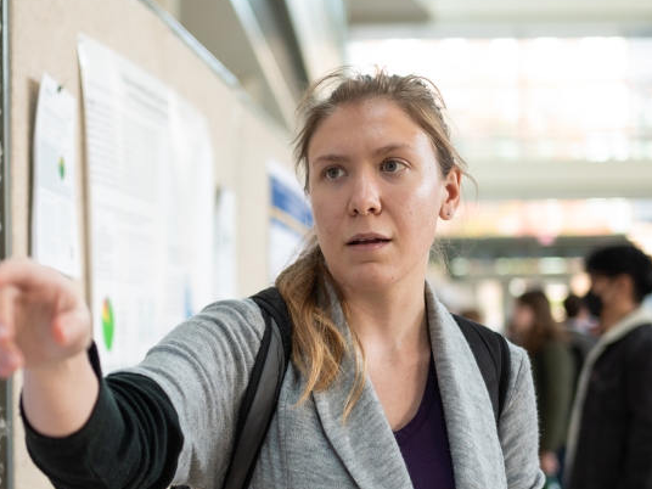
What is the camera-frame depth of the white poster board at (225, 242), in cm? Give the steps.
Edges: (224, 186), (224, 299)
Real size parallel to the image plane ≈ 38.8 cm
Apparent size = 299 − 186 = 113 px
Focal length ≈ 930 px
Depth = focal length × real size ÷ apparent size = 930 × 38.8 ÷ 113 = 319.3 cm
